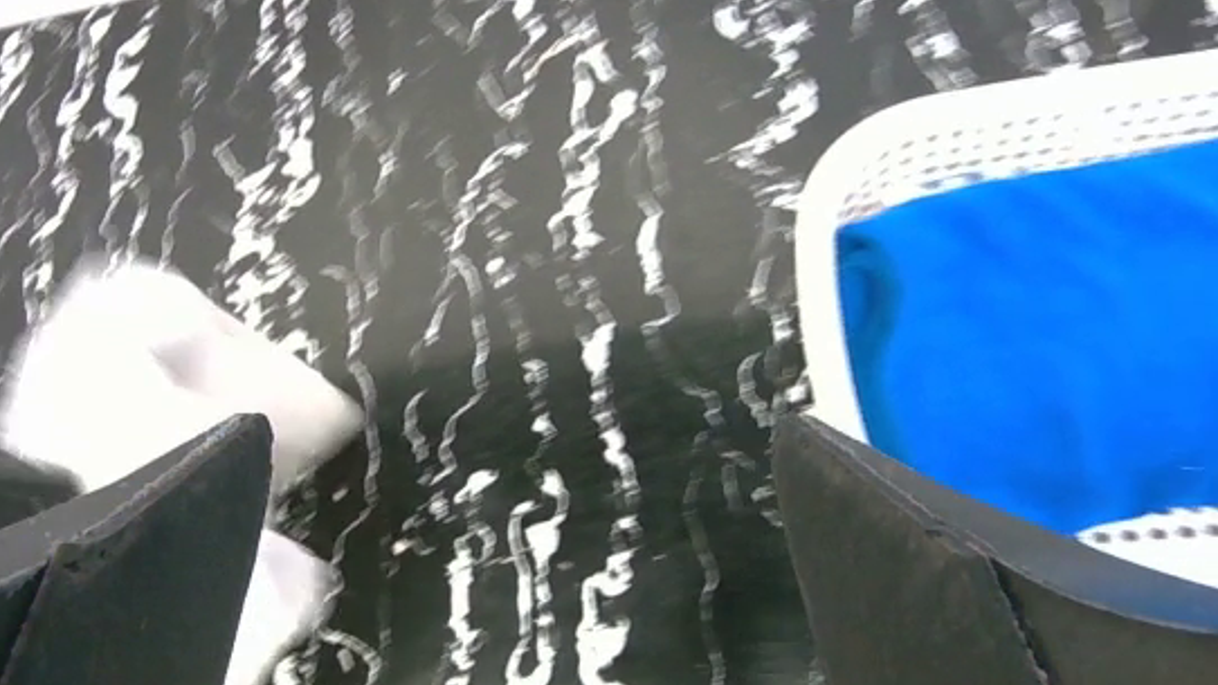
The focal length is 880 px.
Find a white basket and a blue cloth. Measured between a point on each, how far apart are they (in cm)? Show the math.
White basket: pixel (1097, 113), depth ~ 41.6 cm
Blue cloth: pixel (1043, 324), depth ~ 39.2 cm
Difference in the image plane ~ 10.9 cm
Depth difference = 41.6 - 39.2 = 2.4 cm
Total distance = sqrt(difference in the image plane**2 + depth difference**2) = sqrt(10.9**2 + 2.4**2) = 11.2 cm
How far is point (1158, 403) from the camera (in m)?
0.380
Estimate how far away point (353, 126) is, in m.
0.597
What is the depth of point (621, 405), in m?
0.487
